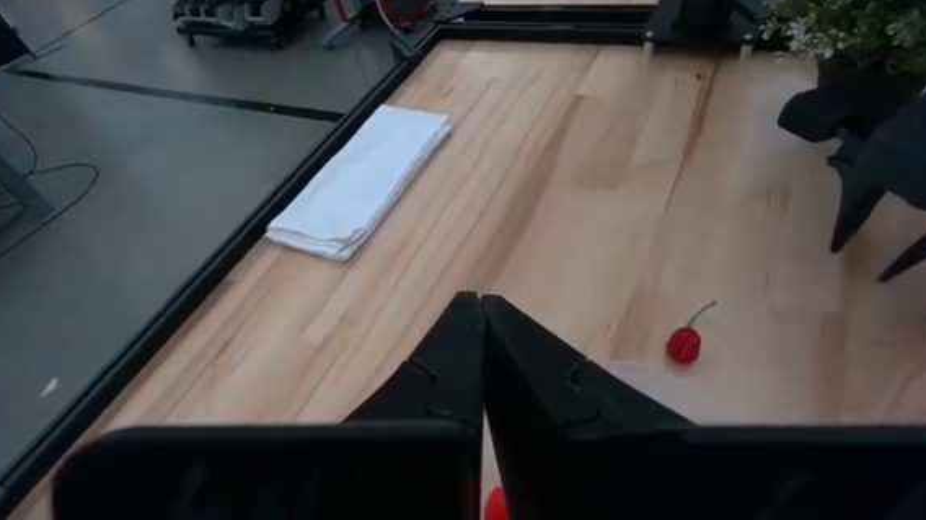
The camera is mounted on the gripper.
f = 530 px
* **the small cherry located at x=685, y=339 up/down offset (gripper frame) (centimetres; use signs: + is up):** -14.4
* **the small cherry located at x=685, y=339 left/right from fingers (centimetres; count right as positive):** +16.9
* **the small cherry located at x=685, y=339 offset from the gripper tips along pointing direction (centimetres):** 22.8
